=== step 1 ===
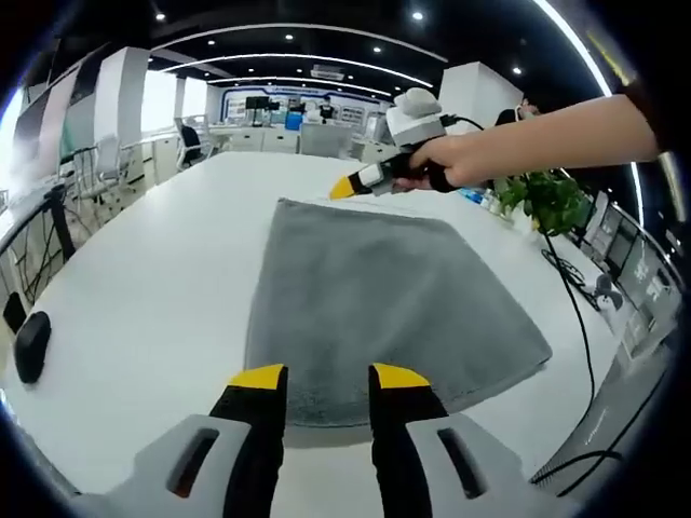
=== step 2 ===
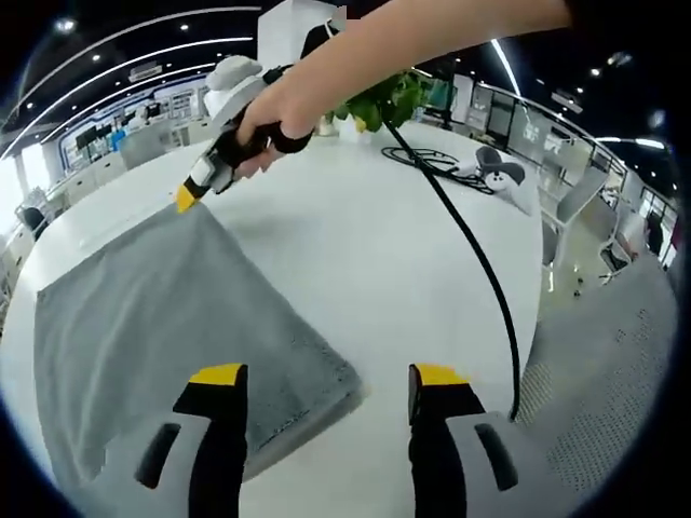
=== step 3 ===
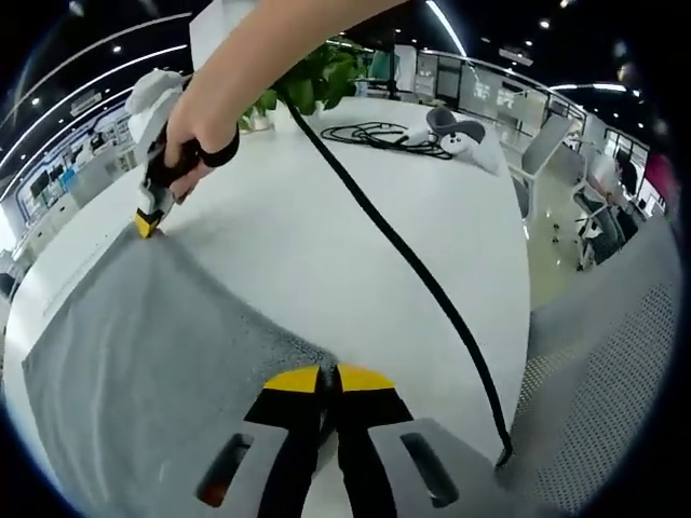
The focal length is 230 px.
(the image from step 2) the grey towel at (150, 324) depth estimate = 15 centimeters
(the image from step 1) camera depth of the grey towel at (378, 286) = 26 centimeters
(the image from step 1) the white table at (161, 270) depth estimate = 22 centimeters
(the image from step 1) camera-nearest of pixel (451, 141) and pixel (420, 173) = pixel (451, 141)
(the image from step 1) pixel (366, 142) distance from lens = 249 centimeters
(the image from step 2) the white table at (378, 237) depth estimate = 26 centimeters
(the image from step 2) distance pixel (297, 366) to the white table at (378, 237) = 17 centimeters
